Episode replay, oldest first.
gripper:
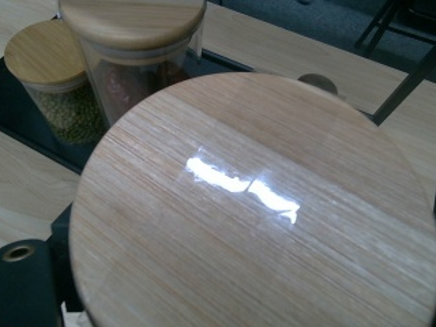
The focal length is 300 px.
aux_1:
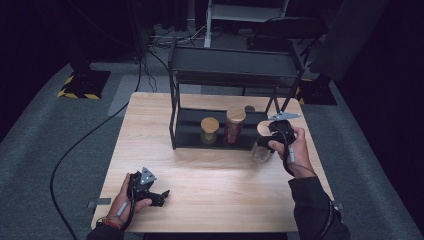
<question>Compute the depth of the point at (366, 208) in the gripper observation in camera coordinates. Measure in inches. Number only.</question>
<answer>2.6</answer>
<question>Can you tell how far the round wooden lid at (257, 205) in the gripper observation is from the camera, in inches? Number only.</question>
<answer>2.7</answer>
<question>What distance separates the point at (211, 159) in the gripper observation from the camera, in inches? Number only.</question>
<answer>2.8</answer>
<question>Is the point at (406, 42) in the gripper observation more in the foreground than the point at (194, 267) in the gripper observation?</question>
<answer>No</answer>
